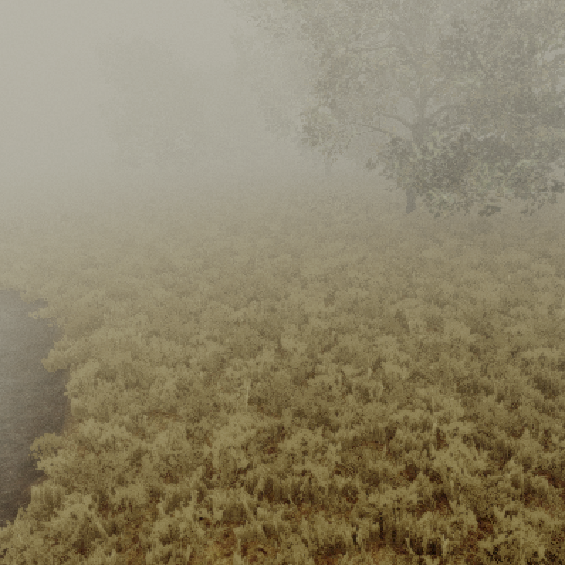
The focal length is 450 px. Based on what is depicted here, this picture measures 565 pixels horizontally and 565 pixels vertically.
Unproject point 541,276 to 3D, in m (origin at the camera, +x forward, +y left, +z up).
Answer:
(12.84, -7.00, 0.18)

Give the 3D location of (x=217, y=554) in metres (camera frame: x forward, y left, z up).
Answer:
(5.04, 0.73, -3.02)

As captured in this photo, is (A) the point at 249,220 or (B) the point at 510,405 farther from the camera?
(A) the point at 249,220

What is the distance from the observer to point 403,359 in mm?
8487

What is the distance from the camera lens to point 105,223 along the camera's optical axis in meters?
23.2

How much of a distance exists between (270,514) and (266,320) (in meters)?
5.27

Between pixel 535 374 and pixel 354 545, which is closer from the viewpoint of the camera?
pixel 354 545

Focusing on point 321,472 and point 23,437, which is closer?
point 321,472

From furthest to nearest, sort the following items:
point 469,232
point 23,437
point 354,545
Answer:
1. point 469,232
2. point 23,437
3. point 354,545

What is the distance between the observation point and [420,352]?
9425 mm

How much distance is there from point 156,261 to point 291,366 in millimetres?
7960

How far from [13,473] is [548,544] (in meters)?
6.60

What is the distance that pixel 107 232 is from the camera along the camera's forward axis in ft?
61.1

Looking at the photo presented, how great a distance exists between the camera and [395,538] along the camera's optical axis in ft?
16.7

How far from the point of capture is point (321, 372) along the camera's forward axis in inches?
330

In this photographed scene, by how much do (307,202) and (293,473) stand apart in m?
19.2

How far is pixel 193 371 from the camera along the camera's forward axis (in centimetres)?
843

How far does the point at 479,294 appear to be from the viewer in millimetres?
10794

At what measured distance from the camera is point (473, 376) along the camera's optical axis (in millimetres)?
8057

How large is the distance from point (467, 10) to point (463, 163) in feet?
26.2

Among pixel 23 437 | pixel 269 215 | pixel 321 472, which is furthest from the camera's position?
pixel 269 215

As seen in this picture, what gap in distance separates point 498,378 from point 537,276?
6.65 meters
